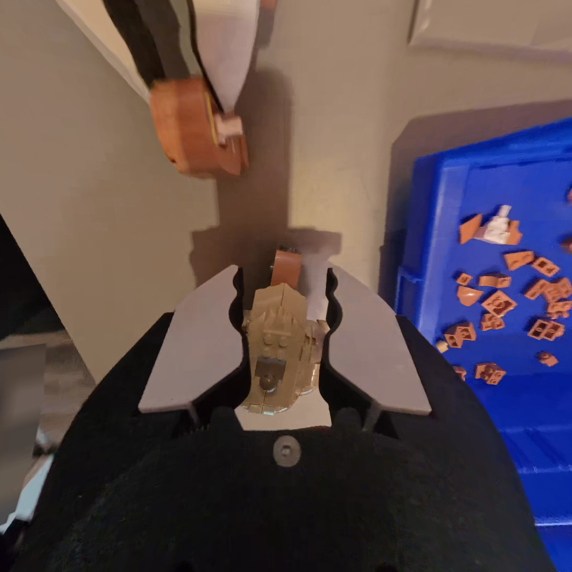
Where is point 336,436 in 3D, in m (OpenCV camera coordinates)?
(0.011, 0.033, 0.052)

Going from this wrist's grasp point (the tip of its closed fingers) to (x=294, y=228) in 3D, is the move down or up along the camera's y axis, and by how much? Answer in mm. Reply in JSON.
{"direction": "up", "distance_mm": 31}

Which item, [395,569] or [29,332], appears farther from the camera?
[29,332]

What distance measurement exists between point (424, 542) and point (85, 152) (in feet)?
0.742

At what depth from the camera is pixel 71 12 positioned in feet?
0.240

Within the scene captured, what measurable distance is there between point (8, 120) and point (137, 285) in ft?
0.394

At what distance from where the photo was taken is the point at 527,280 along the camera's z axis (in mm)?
186

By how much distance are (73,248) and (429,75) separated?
25.9 cm

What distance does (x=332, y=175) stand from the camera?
15.8 centimetres

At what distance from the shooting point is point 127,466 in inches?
1.97

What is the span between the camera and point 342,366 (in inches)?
2.85

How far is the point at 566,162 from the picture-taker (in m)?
0.151

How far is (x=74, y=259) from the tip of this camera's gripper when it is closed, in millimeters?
165

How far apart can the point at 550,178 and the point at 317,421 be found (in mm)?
278

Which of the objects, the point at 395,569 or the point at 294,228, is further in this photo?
the point at 294,228

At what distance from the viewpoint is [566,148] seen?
99 mm

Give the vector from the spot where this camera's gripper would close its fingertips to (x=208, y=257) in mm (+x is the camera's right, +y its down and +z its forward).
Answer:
(-59, -12, 38)

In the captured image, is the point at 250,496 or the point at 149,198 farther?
the point at 149,198

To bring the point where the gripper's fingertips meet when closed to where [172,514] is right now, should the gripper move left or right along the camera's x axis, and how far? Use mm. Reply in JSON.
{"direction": "left", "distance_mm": 19}

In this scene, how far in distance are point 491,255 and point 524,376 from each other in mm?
137

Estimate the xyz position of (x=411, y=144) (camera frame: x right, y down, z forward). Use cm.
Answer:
(7.9, -8.9, 15.0)

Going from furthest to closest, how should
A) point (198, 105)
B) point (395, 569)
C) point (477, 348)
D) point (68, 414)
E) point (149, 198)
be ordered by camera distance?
1. point (68, 414)
2. point (477, 348)
3. point (149, 198)
4. point (198, 105)
5. point (395, 569)

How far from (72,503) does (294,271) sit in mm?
121

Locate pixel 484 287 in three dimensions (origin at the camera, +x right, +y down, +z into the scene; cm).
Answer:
(15.6, 0.2, 18.9)

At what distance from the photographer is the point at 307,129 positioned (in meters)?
0.147

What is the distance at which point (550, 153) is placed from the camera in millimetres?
109

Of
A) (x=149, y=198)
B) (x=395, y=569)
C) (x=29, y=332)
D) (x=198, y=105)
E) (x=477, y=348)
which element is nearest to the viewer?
(x=395, y=569)
